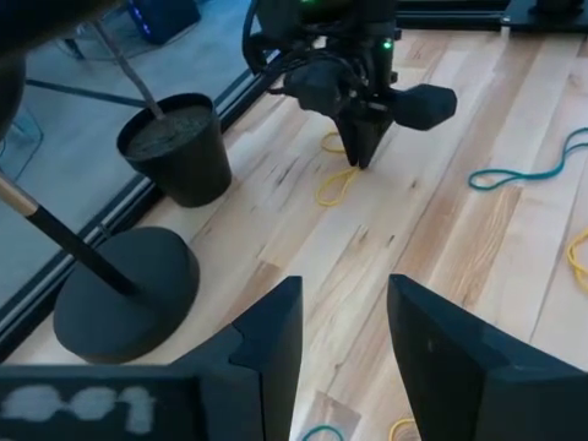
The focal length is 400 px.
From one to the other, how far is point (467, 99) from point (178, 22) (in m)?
3.013

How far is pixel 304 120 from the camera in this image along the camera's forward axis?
0.552 metres

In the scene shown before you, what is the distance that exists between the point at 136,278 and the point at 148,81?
2.514 metres

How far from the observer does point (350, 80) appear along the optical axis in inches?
13.84

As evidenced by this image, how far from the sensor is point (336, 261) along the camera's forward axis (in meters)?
0.387

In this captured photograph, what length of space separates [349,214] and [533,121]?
9.18 inches

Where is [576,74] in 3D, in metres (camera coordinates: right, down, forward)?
(0.340, -0.177, 0.459)

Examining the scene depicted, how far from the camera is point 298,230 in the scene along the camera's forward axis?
42.6 centimetres

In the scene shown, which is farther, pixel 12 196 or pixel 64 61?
pixel 64 61

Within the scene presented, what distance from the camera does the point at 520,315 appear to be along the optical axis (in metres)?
0.301

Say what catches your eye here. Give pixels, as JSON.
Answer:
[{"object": "yellow band", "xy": [337, 184]}]

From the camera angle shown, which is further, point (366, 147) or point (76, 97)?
point (76, 97)

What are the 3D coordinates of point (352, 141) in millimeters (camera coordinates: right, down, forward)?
(66, -89, 445)

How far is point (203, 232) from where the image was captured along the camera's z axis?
467mm

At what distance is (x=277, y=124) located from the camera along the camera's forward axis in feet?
1.855

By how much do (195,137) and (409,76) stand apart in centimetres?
31.8

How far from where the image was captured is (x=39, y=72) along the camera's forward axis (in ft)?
10.870

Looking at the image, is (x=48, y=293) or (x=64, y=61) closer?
(x=48, y=293)
